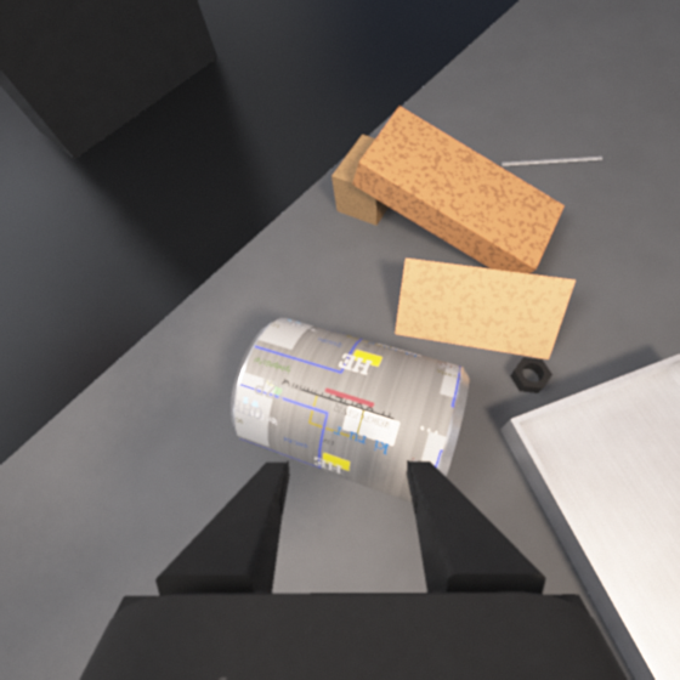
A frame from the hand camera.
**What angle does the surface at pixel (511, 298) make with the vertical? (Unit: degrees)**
38

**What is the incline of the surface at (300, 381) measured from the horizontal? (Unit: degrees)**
9

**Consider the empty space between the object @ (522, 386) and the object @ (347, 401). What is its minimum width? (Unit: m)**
0.04

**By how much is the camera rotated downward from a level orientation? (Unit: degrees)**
64

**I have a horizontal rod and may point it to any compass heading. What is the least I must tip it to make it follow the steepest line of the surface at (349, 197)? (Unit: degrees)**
90

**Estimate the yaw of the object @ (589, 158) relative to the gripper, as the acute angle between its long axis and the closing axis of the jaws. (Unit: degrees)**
2

